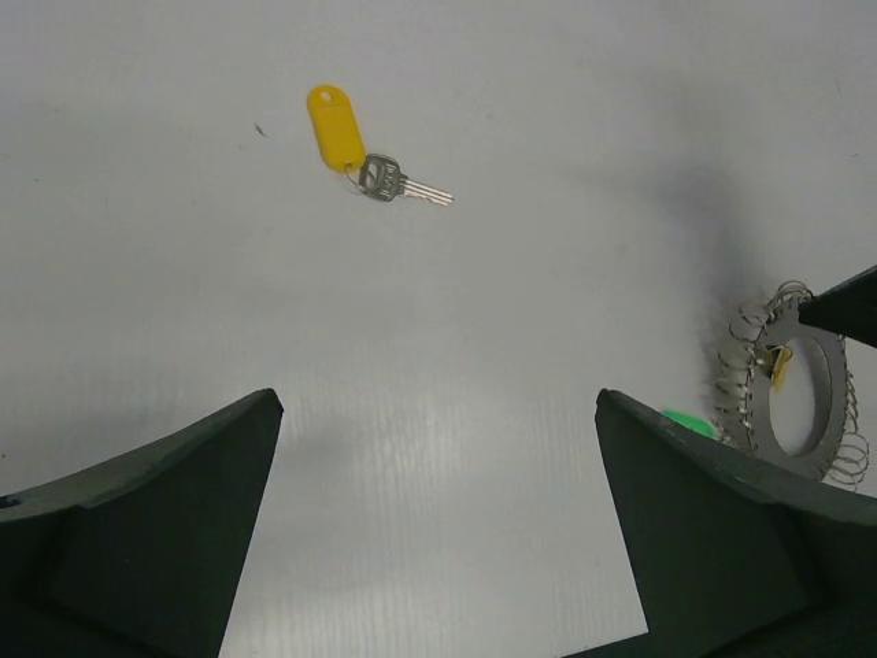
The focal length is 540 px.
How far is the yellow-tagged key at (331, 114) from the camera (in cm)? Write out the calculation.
True size ≈ 4.7 cm
Edge pixels: (322, 85), (349, 170)
Size in pixels = √((349 − 322)² + (170 − 85)²) = 89 px
Distance = focal length × true size / size in pixels = 540 × 4.7 / 89 = 28.5 cm
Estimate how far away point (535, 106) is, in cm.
33.5
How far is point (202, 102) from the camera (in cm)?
25.1
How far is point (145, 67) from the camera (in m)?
0.243
